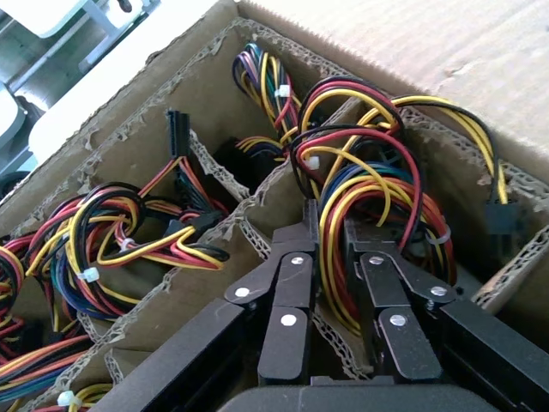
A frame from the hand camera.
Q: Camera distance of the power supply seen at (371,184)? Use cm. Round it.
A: 14 centimetres
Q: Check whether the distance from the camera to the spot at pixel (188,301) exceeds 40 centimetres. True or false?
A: false
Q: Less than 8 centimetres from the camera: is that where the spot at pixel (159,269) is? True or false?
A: false
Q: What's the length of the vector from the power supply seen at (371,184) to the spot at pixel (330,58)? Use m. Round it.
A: 0.08 metres
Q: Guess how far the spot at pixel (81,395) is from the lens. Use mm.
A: 165 millimetres
